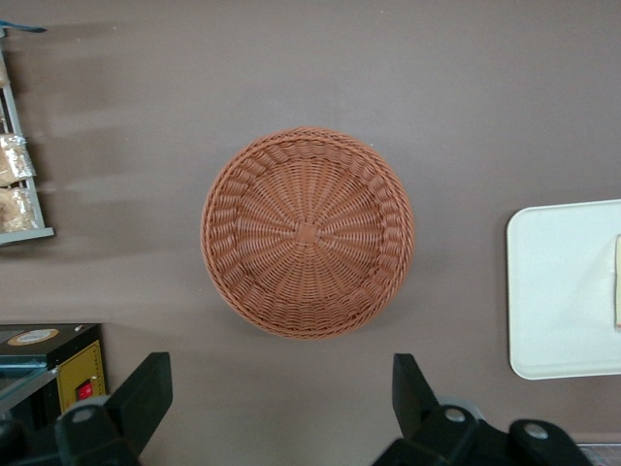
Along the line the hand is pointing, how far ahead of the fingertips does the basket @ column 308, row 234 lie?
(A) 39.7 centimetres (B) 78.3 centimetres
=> A
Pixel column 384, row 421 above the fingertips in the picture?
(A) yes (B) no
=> B
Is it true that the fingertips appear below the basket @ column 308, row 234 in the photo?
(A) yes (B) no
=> A
